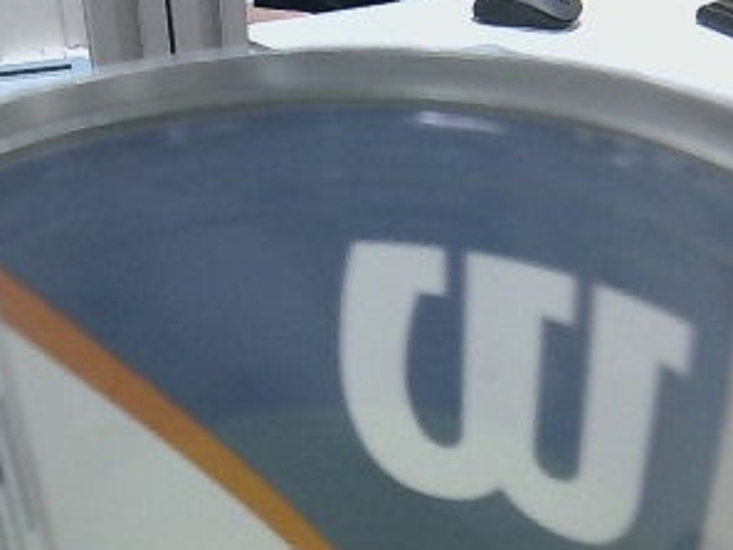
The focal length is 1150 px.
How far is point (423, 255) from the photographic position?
0.15 metres

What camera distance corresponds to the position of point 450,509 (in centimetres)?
15.4

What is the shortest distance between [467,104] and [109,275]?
5.1cm

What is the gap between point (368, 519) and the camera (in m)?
0.16

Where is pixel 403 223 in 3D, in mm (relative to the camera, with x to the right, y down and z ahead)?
(5, -7, 150)

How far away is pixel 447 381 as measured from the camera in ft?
0.50

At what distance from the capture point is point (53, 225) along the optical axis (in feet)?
0.47

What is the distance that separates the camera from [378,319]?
153mm

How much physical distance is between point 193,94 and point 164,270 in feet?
0.07

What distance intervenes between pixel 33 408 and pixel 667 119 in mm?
87

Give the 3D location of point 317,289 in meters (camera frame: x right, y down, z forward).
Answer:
(-0.007, 0.002, 0.152)

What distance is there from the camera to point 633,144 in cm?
14.4

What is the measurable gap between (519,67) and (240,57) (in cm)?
3.6

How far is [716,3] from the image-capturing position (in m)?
1.14

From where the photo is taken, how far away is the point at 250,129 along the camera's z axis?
148mm

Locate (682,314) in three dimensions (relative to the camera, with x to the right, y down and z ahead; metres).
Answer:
(0.039, 0.005, 0.145)
